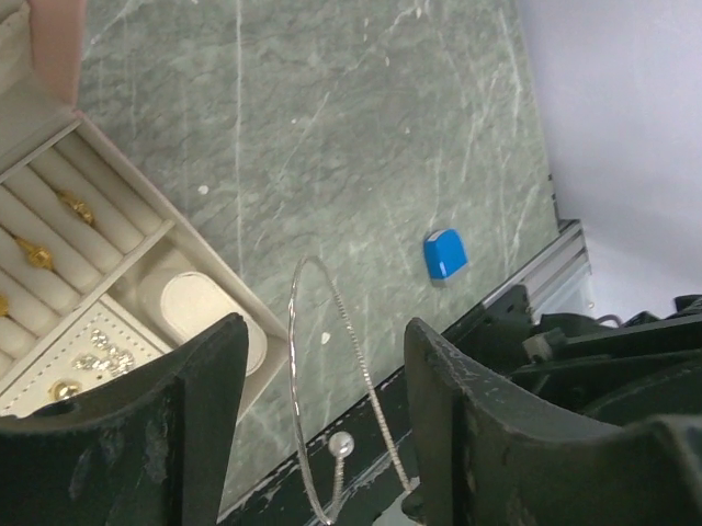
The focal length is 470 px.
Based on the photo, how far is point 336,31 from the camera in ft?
1.338

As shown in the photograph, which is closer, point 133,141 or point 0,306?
point 0,306

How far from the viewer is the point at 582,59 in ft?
2.035

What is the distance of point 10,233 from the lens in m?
0.205

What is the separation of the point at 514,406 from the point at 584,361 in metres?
0.121

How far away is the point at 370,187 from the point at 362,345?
14.5cm

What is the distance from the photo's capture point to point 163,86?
31.4cm

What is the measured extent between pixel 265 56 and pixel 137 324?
235 millimetres

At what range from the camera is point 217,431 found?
111mm

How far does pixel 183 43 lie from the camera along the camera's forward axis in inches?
12.64

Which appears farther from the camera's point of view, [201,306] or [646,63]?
[646,63]

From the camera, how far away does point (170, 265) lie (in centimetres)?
24.6

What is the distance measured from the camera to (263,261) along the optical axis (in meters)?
0.366

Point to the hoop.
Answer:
[295,363]

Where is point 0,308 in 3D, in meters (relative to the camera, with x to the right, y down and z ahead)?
(-0.151, 0.020, 0.200)

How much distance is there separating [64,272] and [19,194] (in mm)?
39

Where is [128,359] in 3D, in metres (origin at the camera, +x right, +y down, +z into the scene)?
(-0.109, 0.048, 0.229)

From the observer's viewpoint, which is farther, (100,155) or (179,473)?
(100,155)
